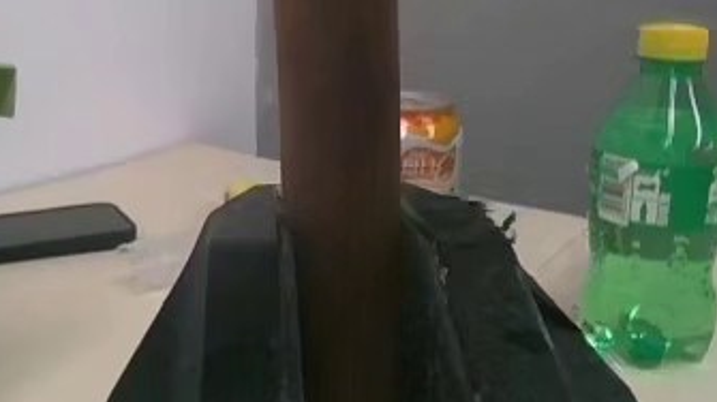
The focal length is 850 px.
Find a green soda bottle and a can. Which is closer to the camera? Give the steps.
Green soda bottle: pixel (664, 144), depth ≈ 37.3 cm
Can: pixel (431, 127), depth ≈ 44.7 cm
Compare the depths: 37.3 < 44.7
Closer: green soda bottle
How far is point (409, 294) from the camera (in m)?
0.081
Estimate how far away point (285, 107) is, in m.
0.083
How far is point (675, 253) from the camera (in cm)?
37.6
